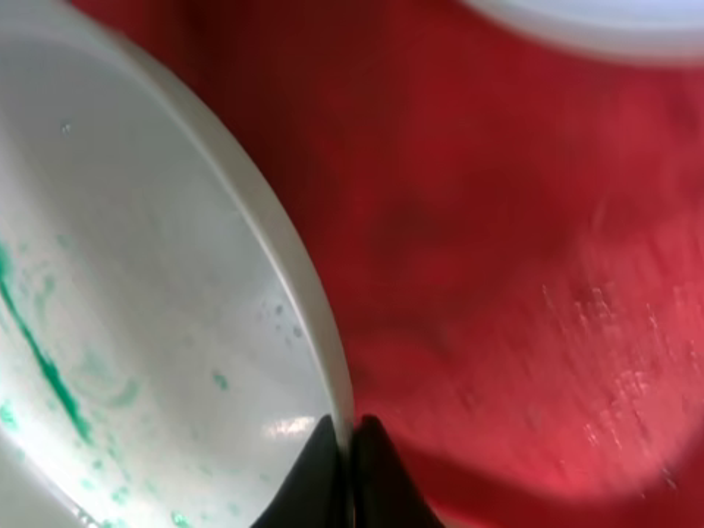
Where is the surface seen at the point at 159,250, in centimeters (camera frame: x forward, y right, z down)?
(10.2, -4.1, -0.3)

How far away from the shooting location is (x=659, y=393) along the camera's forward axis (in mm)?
149

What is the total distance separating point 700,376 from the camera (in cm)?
14.4

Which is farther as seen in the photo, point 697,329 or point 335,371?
point 697,329

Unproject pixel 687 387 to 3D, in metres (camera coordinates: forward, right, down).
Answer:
(0.146, 0.103, 0.038)

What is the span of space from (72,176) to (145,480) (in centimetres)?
7.7

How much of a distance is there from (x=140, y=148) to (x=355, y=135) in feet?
0.249

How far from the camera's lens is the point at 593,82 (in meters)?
0.131

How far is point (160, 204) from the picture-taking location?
0.324 ft

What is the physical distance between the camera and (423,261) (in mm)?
161

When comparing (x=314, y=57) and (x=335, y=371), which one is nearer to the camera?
(x=335, y=371)

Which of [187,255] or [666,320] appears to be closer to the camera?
[187,255]

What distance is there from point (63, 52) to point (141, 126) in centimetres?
2.4

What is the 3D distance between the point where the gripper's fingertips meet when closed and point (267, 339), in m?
0.025

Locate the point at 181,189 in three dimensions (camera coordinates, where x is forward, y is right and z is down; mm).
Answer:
(96, -35, -15)

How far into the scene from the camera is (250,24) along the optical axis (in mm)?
156

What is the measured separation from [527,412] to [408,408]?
4.2 centimetres

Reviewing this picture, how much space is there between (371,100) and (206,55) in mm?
62

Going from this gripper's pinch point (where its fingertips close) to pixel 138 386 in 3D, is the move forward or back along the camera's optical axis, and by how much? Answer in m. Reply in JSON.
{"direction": "forward", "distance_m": 0.020}

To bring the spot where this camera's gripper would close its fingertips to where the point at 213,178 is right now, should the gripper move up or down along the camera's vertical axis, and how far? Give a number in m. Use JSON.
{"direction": "up", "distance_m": 0.051}

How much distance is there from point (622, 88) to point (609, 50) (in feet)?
0.036

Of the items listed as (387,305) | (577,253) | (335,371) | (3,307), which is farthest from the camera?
(387,305)

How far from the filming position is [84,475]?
12.8 cm

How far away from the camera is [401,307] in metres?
0.168

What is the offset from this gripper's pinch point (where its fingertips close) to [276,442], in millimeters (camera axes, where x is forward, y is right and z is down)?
(7, -15, 4)

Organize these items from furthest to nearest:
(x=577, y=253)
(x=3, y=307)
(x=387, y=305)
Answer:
(x=387, y=305)
(x=577, y=253)
(x=3, y=307)

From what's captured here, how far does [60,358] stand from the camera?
0.122 meters
